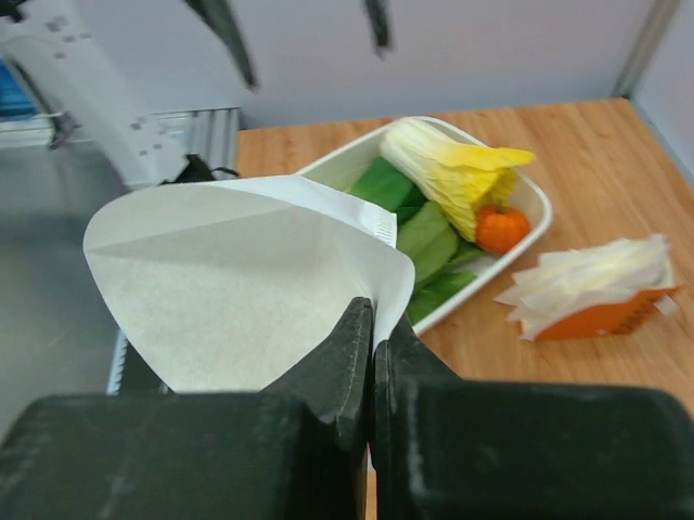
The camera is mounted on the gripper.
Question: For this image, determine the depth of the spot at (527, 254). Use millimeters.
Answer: 634

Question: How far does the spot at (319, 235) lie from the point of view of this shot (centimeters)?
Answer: 15.3

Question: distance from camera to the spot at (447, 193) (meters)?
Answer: 0.587

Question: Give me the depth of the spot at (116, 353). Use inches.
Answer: 22.6

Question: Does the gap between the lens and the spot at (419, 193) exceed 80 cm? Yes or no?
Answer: No.

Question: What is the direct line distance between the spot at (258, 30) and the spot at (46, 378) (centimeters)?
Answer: 56.7

